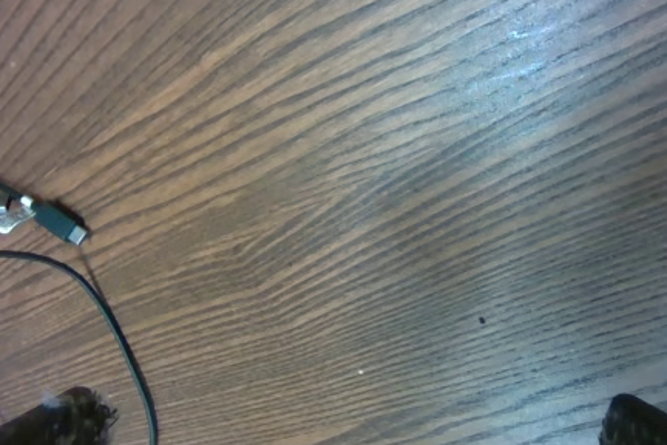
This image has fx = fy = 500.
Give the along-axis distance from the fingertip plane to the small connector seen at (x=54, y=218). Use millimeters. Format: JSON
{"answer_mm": 157}
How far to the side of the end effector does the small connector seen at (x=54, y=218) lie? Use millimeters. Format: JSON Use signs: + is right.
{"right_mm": -155}
